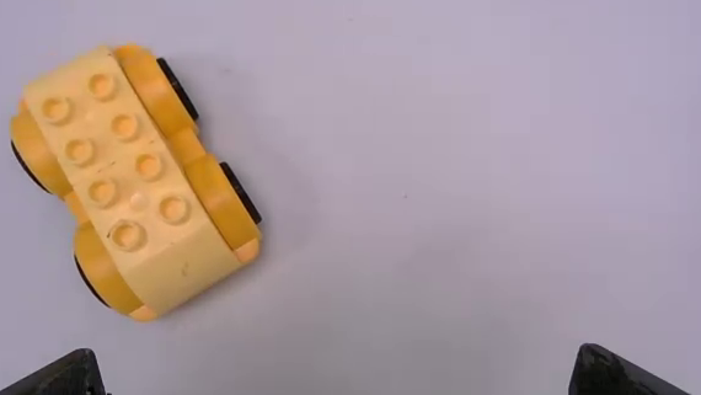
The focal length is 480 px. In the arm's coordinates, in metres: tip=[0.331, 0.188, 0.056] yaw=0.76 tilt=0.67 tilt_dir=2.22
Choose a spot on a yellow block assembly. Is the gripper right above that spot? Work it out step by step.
Yellow block assembly: pixel (105, 132)
Spot straight below the gripper: (319, 340)
Error right in the image: about -0.070 m
Error up in the image: about 0.068 m
Image right, in the arm's axes = (cos(yaw), sin(yaw)) = (cos(0.76), sin(0.76)) = (0.725, 0.689)
Image up, in the arm's axes = (-sin(yaw), cos(yaw)) = (-0.689, 0.725)
Move = error right * image right + error up * image up = -0.070 * (0.725, 0.689) + 0.068 * (-0.689, 0.725) = (-0.098, 0.001) m
Target = tip + move = (0.331, 0.188) + (-0.098, 0.001) = (0.233, 0.189) m
Length of the move = sqrt((-0.098)^2 + 0.001^2) = 0.098 m
Lined up (within 0.02 m)? 0.098 >= 0.02, so no
